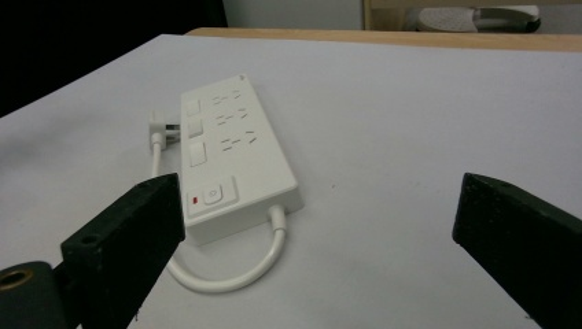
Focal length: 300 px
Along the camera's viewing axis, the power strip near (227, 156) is 251 millimeters out.
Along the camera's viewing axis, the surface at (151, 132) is 302 millimeters out.
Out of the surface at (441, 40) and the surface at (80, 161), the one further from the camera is the surface at (441, 40).
